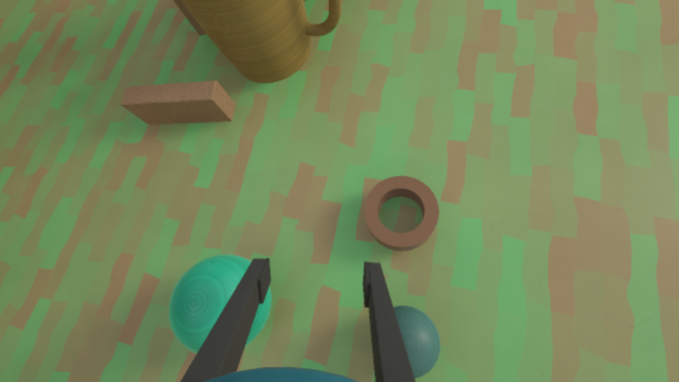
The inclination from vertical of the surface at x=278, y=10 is 2 degrees.
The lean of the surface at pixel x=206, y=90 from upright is 90 degrees.
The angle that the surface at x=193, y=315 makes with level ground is 11 degrees.
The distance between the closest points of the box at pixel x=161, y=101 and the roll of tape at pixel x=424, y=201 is 15.0 centimeters.
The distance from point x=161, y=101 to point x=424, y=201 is 23.0 centimeters.
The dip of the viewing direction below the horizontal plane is 68 degrees.
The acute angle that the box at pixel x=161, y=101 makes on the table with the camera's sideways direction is 3 degrees.
